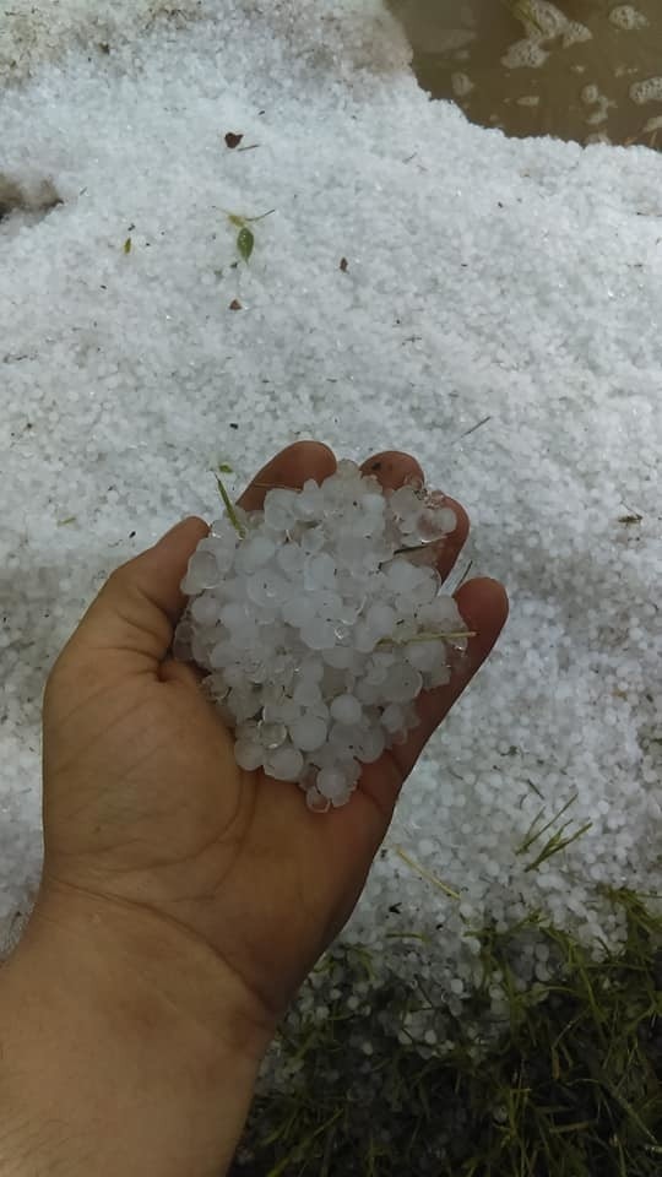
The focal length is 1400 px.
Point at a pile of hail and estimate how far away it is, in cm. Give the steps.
Location: (321, 625)
Opposite edges: (282, 780), (358, 468)
Span in the image = sqrt((358 - 282)**2 + (780 - 468)**2) = 321 px
Real span ~ 9.5 cm
Distance = focal length * real span / span in the image = 1400 * 9.5 / 321 = 41.4 cm
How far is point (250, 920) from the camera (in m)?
0.408
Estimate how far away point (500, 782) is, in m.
0.496
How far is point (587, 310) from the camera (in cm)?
56.5
